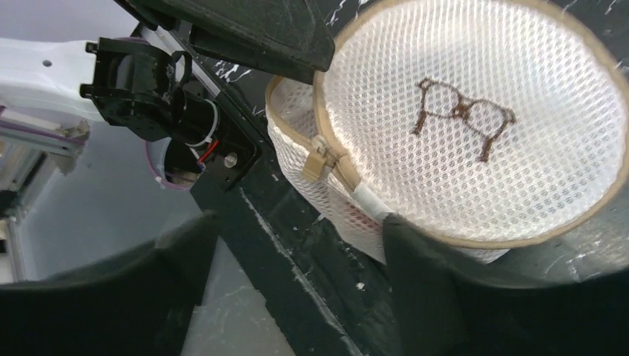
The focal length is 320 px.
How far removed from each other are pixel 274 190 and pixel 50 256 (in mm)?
505

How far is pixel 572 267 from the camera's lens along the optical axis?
21.9 centimetres

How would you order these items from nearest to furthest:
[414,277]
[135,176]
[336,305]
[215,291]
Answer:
[414,277] < [336,305] < [215,291] < [135,176]

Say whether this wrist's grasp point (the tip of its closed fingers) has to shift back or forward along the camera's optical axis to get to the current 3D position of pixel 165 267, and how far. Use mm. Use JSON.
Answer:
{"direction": "back", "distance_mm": 55}

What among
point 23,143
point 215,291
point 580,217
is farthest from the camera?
point 23,143

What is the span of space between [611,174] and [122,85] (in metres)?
0.366

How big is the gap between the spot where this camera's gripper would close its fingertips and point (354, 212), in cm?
3.7

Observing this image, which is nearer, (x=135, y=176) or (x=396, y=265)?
(x=396, y=265)

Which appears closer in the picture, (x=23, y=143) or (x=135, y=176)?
(x=135, y=176)

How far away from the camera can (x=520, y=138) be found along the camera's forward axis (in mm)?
167

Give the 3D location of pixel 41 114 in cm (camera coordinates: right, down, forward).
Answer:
(-49.4, -12.0, 57.3)

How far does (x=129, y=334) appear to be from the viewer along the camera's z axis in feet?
0.247

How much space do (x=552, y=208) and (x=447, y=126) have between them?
2.49 inches

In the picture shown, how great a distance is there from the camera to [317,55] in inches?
5.43

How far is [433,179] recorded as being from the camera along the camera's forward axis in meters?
0.164

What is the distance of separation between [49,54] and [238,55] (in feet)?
0.776

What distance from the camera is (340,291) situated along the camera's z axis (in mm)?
299

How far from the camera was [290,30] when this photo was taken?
0.433ft

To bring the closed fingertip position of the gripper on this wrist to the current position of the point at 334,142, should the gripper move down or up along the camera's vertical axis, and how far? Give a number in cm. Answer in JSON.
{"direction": "up", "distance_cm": 3.7}

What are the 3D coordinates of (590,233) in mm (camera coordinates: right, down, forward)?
(189, 36, 218)

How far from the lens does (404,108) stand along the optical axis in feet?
0.580

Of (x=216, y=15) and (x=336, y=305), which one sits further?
(x=336, y=305)

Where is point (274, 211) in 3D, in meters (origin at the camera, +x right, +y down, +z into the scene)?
(-0.044, 0.033, 0.355)

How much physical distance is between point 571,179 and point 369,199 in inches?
3.88

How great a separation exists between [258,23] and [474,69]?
0.127 meters

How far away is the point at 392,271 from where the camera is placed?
0.412 feet

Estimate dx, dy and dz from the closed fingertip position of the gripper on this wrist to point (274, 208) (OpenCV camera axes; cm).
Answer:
(-3.7, 1.3, 20.7)
